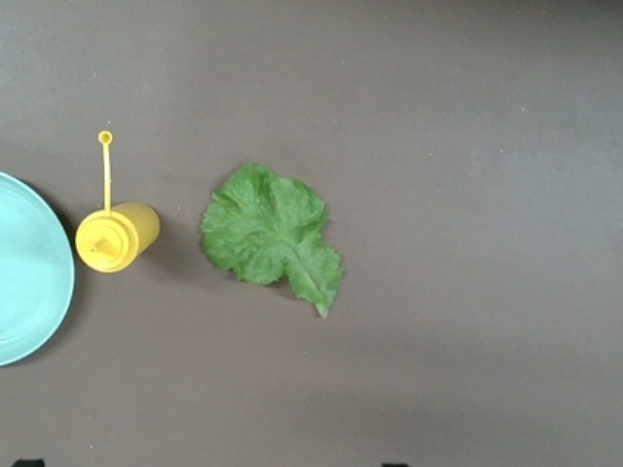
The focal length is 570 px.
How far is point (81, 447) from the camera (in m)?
0.60
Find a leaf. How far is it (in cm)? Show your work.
Position in the image: (262, 221)
Edges: (210, 203), (340, 262)
Span in pixels = √((340 − 210)² + (262 − 203)²) = 143 px
Physical span ≈ 14.0 cm
Distance = focal length × physical span ÷ span in pixels = 570 × 14.0 ÷ 143 = 55.8 cm
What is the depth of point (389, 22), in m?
0.54
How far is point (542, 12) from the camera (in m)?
0.54
